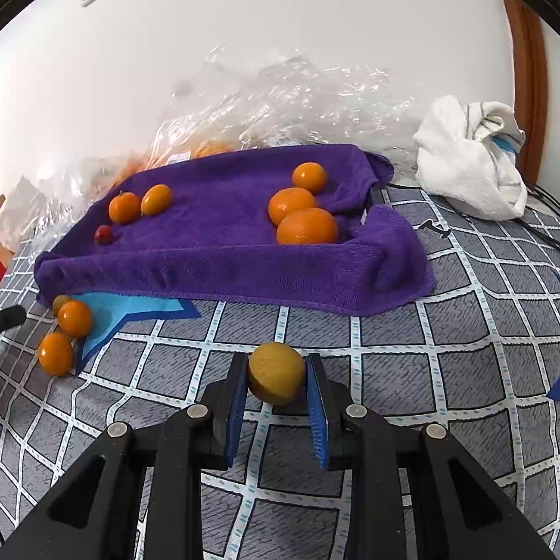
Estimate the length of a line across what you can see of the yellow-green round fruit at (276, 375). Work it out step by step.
Physical span ≈ 2.8 cm
Endpoints: (276, 342), (276, 405)
Span in pixels = 405 - 342 = 63 px
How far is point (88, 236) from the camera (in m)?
0.261
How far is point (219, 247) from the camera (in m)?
0.156
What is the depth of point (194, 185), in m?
0.317
